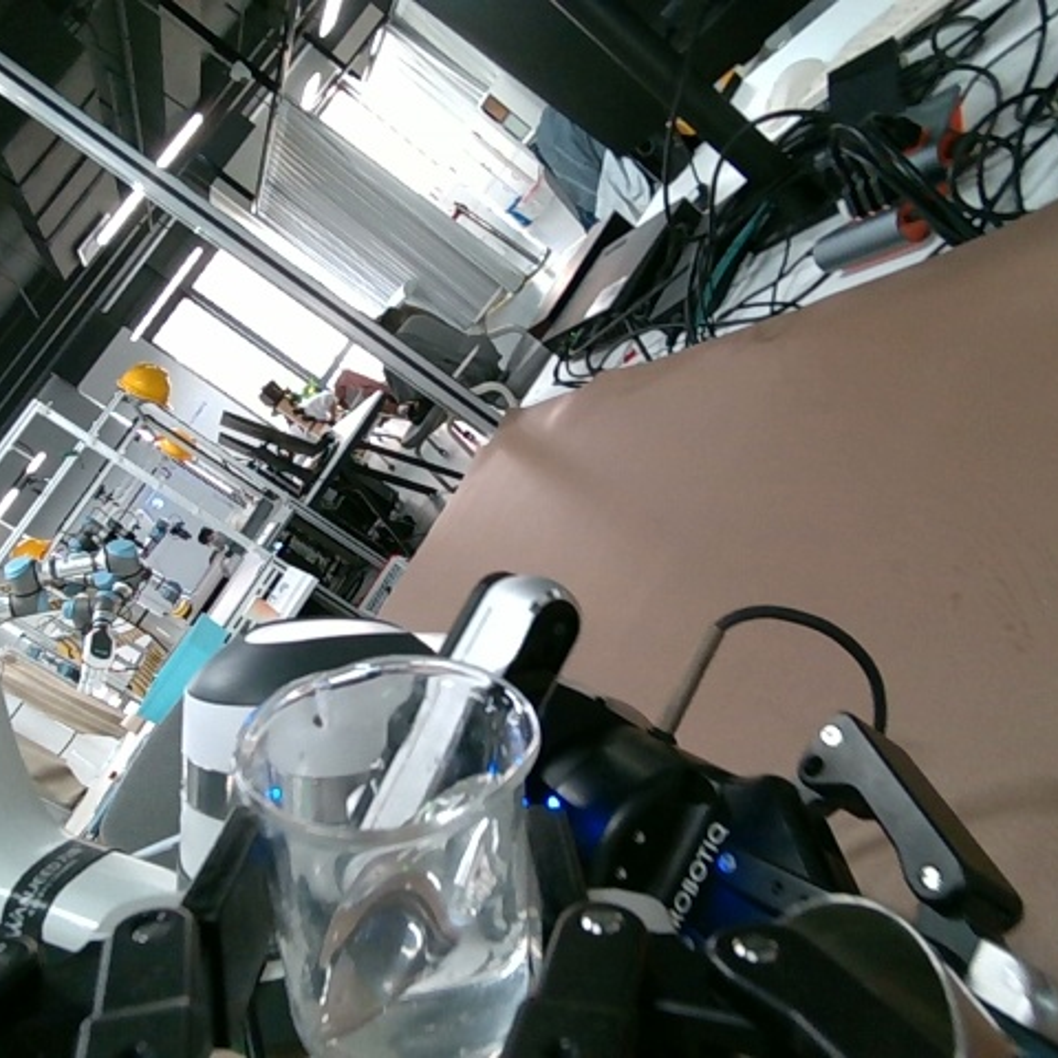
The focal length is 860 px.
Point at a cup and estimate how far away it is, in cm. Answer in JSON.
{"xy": [380, 772], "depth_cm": 16.6}
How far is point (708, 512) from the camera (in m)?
0.64
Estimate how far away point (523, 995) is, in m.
0.15
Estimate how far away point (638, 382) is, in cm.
94.7
